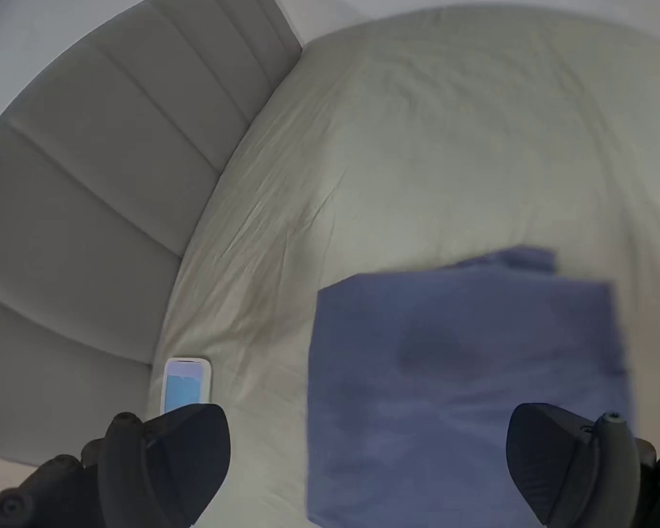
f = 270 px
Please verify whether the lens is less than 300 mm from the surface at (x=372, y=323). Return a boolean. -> true
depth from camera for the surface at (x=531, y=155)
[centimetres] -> 21.8
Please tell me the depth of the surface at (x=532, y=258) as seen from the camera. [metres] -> 0.179
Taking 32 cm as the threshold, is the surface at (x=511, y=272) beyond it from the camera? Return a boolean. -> false
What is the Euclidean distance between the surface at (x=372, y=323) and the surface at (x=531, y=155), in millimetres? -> 238
